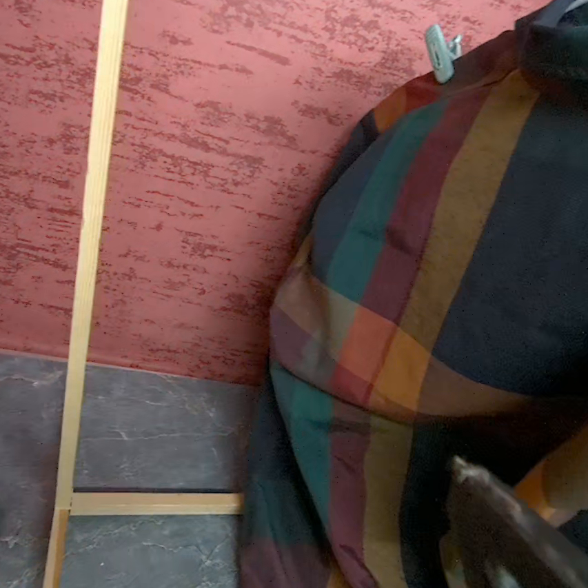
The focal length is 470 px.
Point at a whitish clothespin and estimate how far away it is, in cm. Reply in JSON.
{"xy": [444, 52], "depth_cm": 37.1}
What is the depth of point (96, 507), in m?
0.415
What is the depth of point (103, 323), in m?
0.576
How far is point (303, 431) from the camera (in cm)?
41.5
